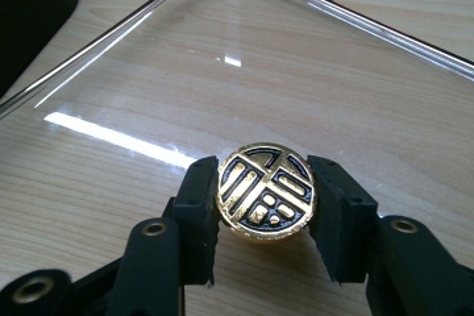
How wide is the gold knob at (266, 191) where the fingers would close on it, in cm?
My estimate is 2.9 centimeters.
